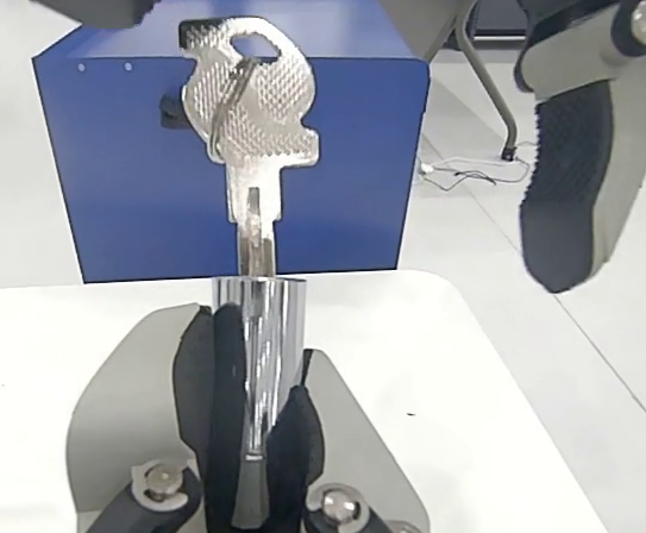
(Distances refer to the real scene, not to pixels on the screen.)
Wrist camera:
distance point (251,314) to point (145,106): 0.56 m
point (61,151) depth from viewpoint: 0.63 m
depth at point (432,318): 0.60 m
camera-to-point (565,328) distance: 1.64 m
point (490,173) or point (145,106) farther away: point (490,173)
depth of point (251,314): 0.11 m
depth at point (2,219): 1.96 m
